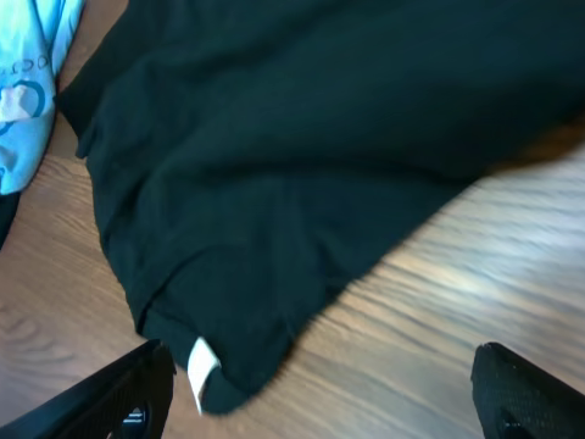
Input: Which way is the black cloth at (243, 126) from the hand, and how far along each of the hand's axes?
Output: Left 4.9cm; up 2.2cm; forward 16.9cm.
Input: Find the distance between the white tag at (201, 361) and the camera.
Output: 23.8cm.
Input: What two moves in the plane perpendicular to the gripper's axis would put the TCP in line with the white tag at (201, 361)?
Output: Left 7.3cm; down 10.7cm.
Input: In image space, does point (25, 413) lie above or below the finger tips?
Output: Below.
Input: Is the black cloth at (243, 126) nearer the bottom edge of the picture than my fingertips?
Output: No.
